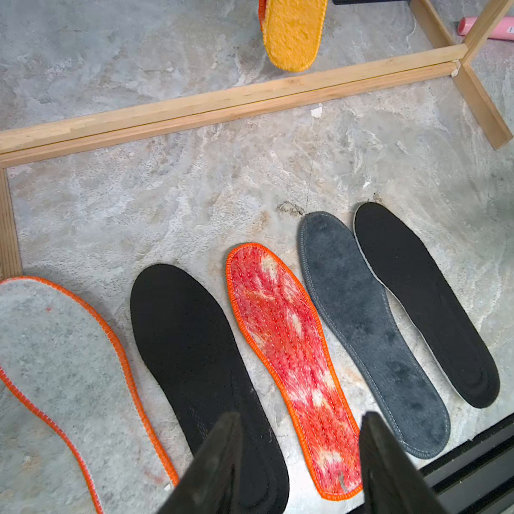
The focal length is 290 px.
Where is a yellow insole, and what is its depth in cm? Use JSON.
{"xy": [293, 18], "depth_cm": 30.8}
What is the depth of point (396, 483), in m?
0.06
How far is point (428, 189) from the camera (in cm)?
37.1
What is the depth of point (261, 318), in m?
0.28
